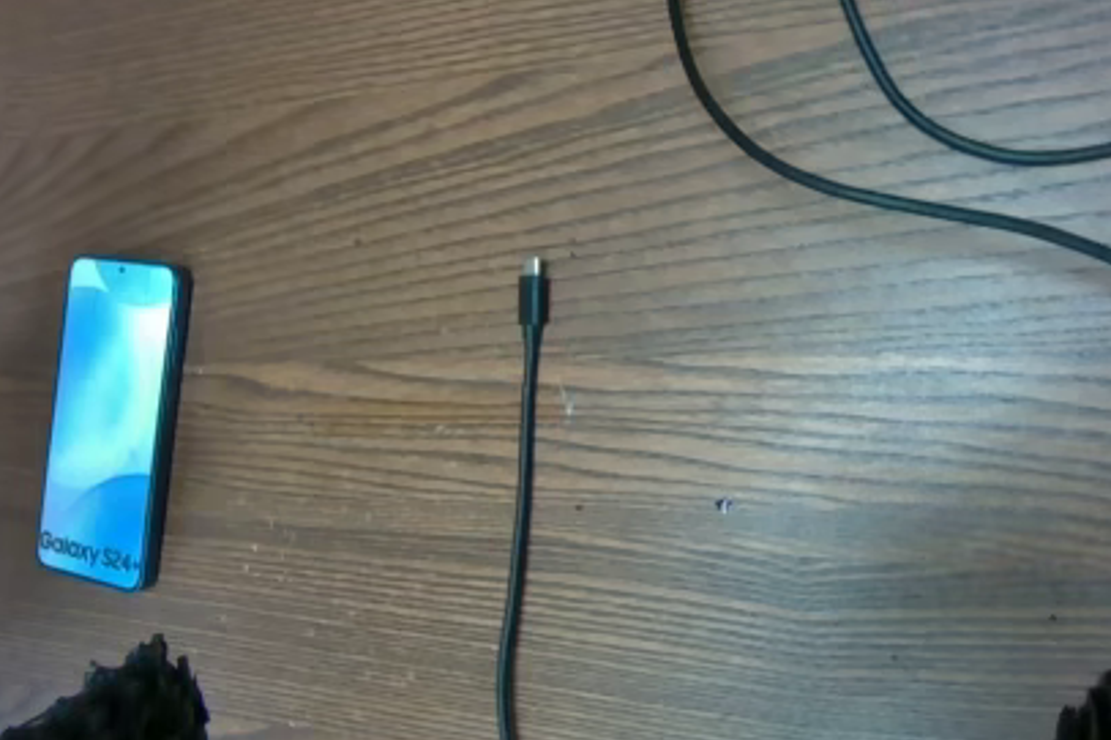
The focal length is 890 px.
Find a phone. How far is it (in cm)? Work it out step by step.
Location: (126, 309)
Edges: (94, 580), (132, 260)
Size in pixels = √((132 − 94)² + (580 − 260)²) = 322 px
True size ≈ 15.6 cm
Depth = focal length × true size / size in pixels = 890 × 15.6 / 322 = 43.1 cm
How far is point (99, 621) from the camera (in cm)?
43.6
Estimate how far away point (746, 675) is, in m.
0.33
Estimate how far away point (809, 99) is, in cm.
32.5
